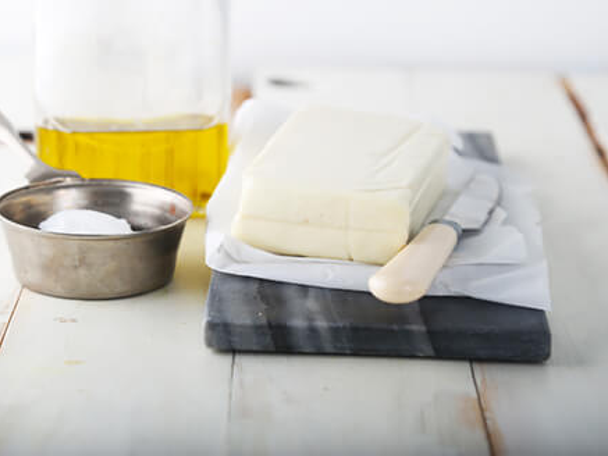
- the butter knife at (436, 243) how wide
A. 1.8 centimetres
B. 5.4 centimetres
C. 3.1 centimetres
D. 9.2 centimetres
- A. 1.8 centimetres
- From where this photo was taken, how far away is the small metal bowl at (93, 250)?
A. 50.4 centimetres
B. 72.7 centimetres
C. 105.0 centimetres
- B. 72.7 centimetres
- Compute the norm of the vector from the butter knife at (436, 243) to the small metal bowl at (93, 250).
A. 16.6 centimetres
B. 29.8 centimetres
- A. 16.6 centimetres
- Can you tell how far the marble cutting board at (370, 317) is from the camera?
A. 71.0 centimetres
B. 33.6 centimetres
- A. 71.0 centimetres
